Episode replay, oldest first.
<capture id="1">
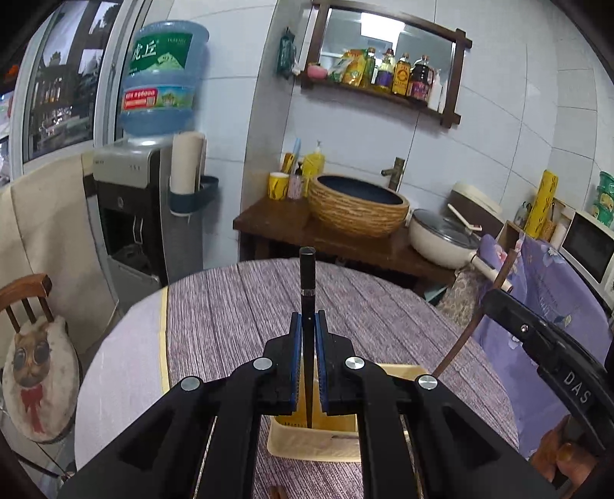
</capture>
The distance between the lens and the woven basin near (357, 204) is 69 cm.
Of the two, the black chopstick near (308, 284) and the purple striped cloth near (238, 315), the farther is the purple striped cloth.
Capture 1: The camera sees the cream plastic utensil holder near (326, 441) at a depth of 15 cm.
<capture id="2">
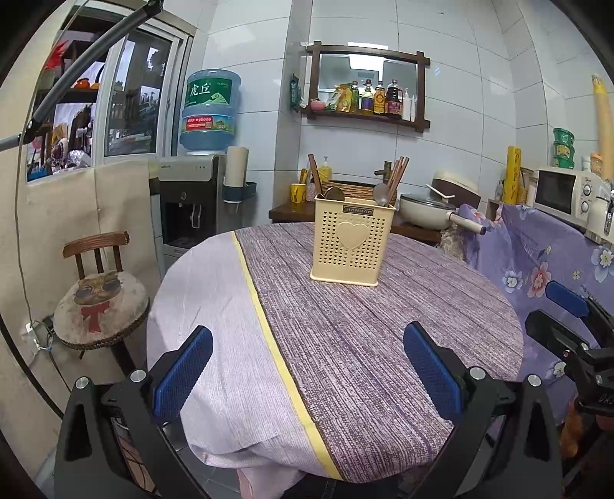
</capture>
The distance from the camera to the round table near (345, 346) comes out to 28 cm.
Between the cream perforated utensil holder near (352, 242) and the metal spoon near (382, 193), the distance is 11 cm.
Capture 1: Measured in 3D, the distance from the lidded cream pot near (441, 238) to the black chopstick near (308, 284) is 70 cm.
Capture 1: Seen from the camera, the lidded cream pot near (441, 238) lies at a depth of 66 cm.
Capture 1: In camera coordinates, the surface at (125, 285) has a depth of 71 cm.
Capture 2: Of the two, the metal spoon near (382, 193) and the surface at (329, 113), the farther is the surface at (329, 113).
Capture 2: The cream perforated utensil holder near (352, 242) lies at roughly 41 cm from the camera.
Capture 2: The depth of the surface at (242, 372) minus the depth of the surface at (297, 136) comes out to -105 cm.
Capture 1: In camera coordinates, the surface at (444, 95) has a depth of 73 cm.
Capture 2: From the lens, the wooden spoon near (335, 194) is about 43 cm away.
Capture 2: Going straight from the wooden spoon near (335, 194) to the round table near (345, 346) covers 27 cm.
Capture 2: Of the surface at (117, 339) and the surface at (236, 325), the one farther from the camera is the surface at (117, 339).
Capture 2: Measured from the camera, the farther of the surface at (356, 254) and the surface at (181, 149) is the surface at (181, 149).
